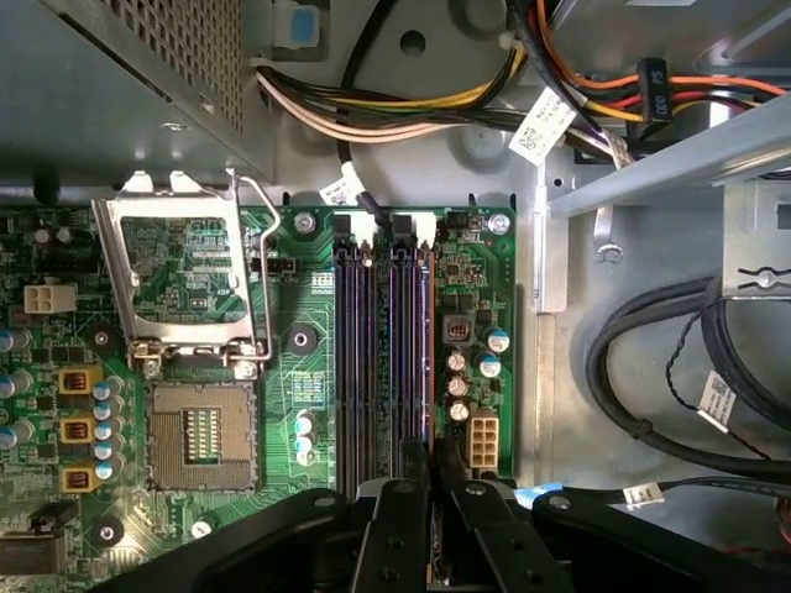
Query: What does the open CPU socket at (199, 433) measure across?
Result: around 40 mm
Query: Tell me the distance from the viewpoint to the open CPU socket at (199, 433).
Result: around 184 mm
